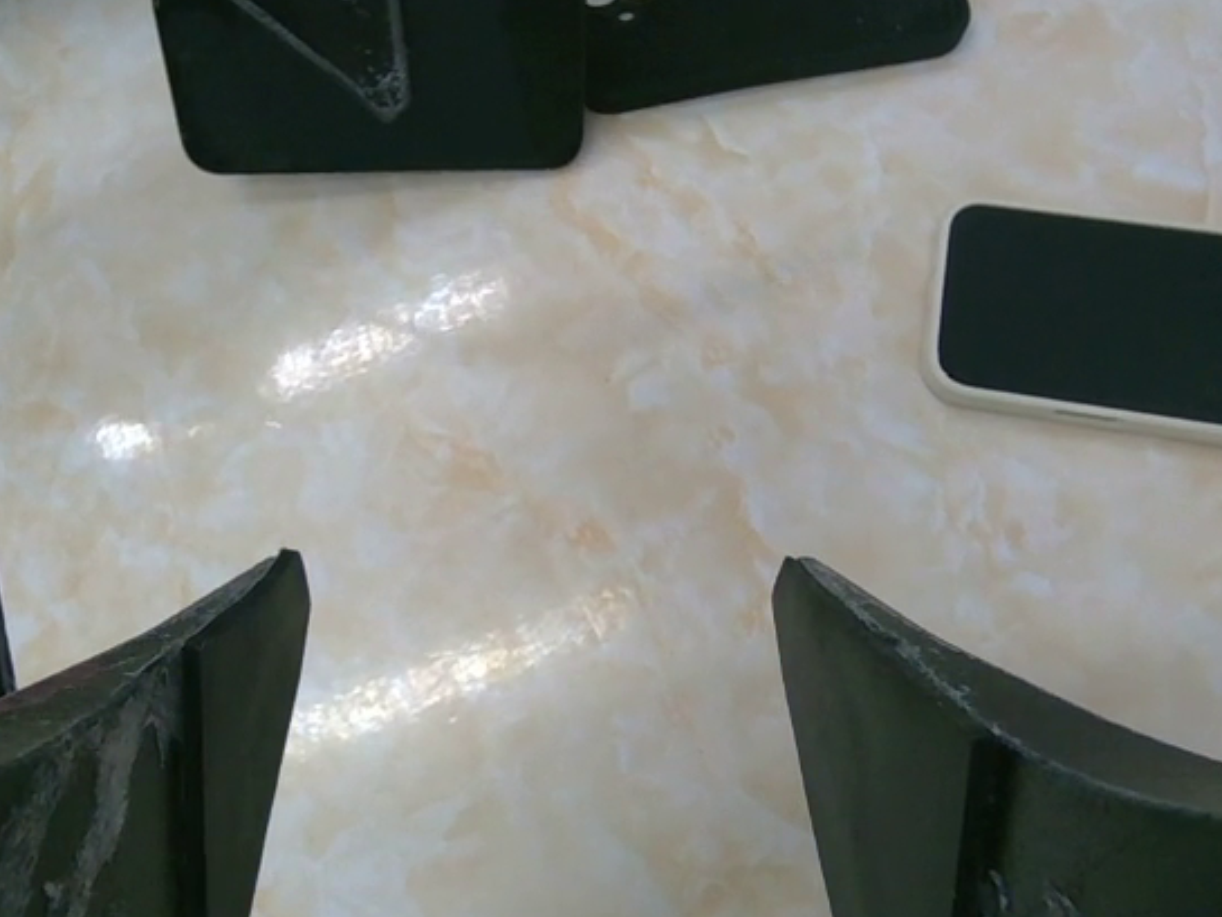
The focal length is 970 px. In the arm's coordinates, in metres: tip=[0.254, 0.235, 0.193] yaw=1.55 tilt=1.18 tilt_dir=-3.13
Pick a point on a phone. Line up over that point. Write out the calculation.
Phone: at (1164, 330)
Going straight down, the gripper lands at: (594, 675)
Error right in the image ≈ 0.193 m
Error up in the image ≈ 0.109 m
Image right, in the arm's axes = (cos(yaw), sin(yaw)) = (cos(1.55), sin(1.55)) = (0.021, 1.000)
Image up, in the arm's axes = (-sin(yaw), cos(yaw)) = (-1.000, 0.021)
Move = error right × image right + error up × image up = 0.193 × (0.021, 1.000) + 0.109 × (-1.000, 0.021) = (-0.105, 0.195) m
Target = tip + move = (0.254, 0.235) + (-0.105, 0.195) = (0.149, 0.430) m
Length of the move = √((-0.105)² + 0.195²) = 0.221 m
Lined up to begin with (within 0.02 m)? 0.221 ≥ 0.02, so no
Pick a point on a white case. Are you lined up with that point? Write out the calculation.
White case: at (960, 395)
Going straight down, the gripper lands at: (594, 675)
Error right in the image ≈ 0.125 m
Error up in the image ≈ 0.090 m
Image right, in the arm's axes = (cos(yaw), sin(yaw)) = (cos(1.55), sin(1.55)) = (0.021, 1.000)
Image up, in the arm's axes = (-sin(yaw), cos(yaw)) = (-1.000, 0.021)
Move = error right × image right + error up × image up = 0.125 × (0.021, 1.000) + 0.090 × (-1.000, 0.021) = (-0.087, 0.127) m
Target = tip + move = (0.254, 0.235) + (-0.087, 0.127) = (0.167, 0.362) m
Length of the move = √((-0.087)² + 0.127²) = 0.154 m
Lined up (within 0.02 m)? 0.154 ≥ 0.02, so no
